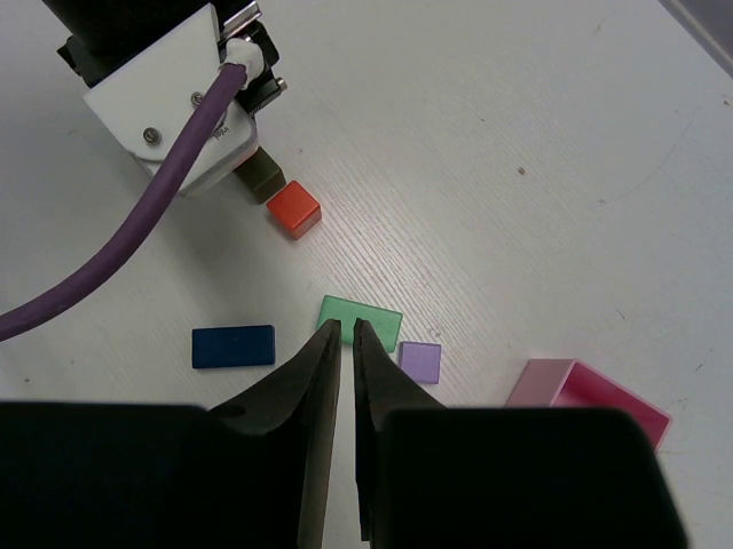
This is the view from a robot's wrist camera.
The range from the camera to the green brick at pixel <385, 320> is 32.6 centimetres.
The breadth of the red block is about 3.4 centimetres.
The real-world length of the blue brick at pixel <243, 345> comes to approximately 6.0 centimetres.
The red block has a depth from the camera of 33.6 centimetres.
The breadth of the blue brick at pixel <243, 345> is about 2.9 centimetres.
